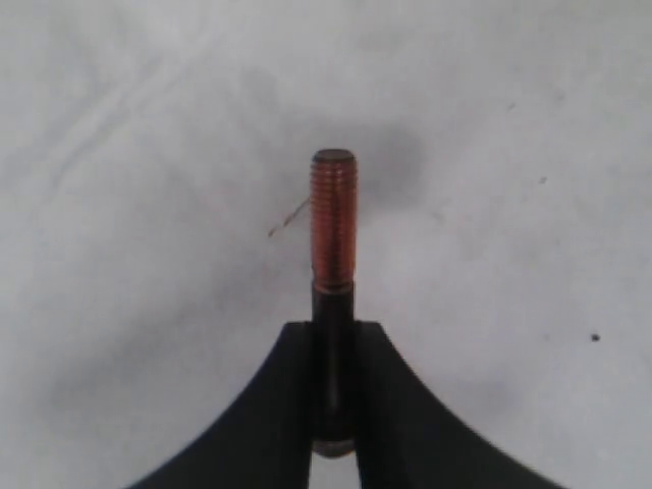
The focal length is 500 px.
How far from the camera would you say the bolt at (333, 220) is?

It's about 10.7 cm away.

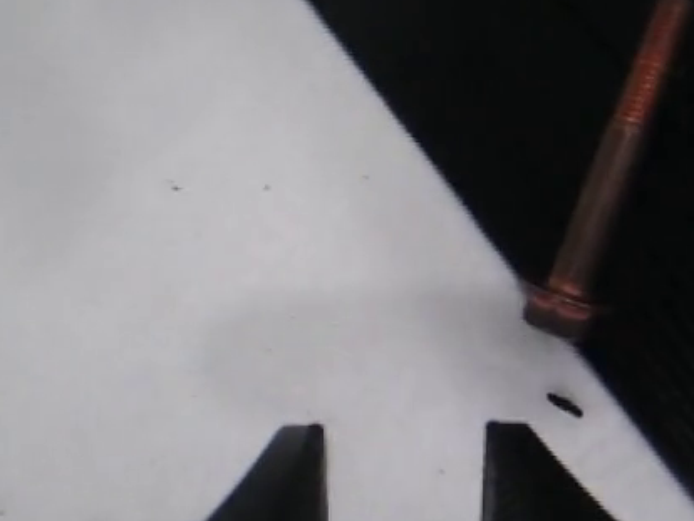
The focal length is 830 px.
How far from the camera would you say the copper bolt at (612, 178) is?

It's about 18.9 cm away.

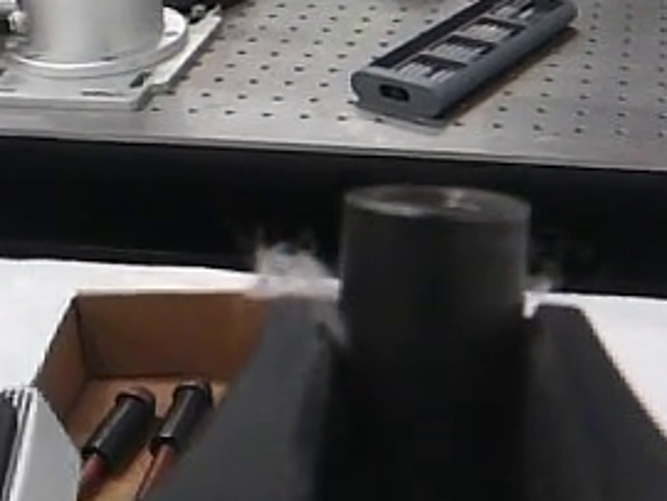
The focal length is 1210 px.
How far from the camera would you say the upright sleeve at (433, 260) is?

It's about 10.9 cm away.

